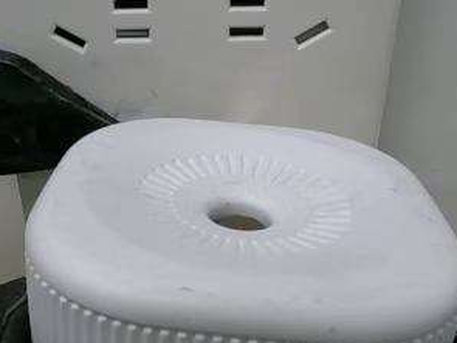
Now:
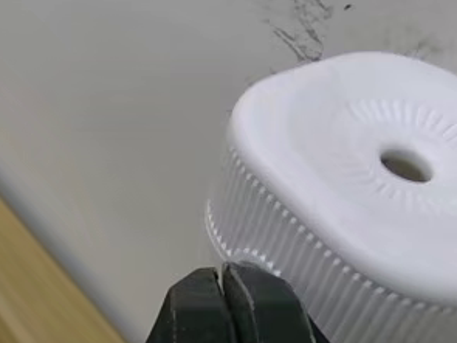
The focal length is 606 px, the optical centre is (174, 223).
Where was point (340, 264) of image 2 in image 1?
moved
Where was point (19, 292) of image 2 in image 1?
out of view
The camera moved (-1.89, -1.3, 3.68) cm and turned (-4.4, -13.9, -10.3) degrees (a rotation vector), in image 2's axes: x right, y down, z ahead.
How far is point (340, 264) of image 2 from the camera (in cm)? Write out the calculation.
In image 1: it moved, so can't triangulate
Depth ~ 8.8 cm
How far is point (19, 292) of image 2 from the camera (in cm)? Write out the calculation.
In image 1: out of view, so can't triangulate
Depth ~ 39.3 cm
